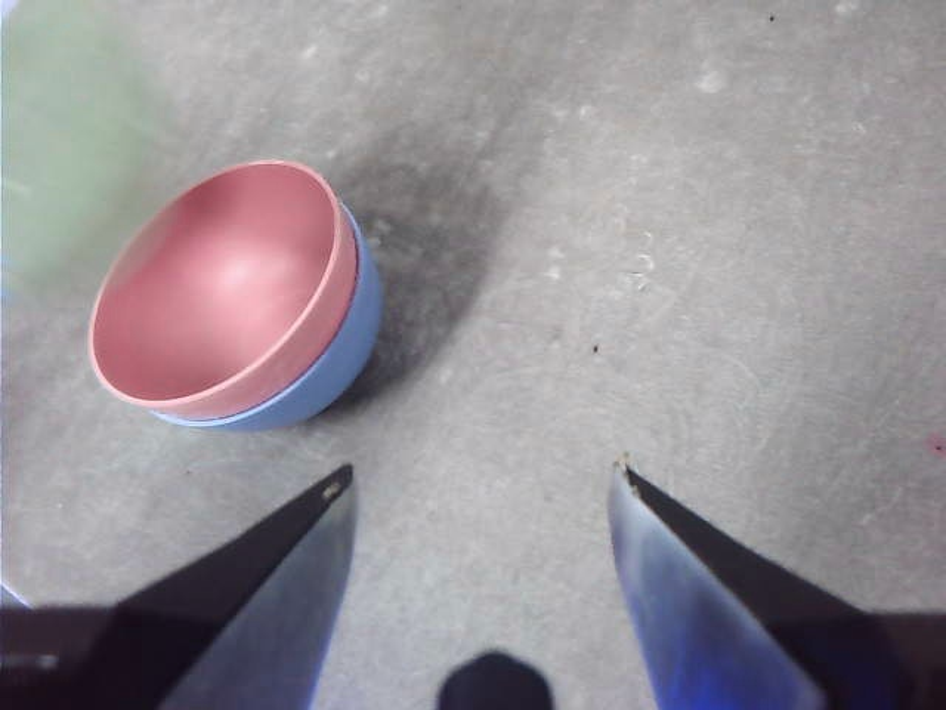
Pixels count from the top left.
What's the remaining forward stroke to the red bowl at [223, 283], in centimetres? 28.1 centimetres
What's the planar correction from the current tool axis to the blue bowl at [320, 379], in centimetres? Left by 7.9 centimetres, then down by 5.5 centimetres
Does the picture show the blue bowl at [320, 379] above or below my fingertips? Above
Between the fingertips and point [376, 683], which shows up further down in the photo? Point [376, 683]
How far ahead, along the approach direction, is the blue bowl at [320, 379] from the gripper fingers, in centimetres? 17.9 centimetres
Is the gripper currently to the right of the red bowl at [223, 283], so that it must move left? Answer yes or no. Yes
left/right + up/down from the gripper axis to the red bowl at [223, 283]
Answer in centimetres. Left by 15.8 centimetres, then down by 3.5 centimetres
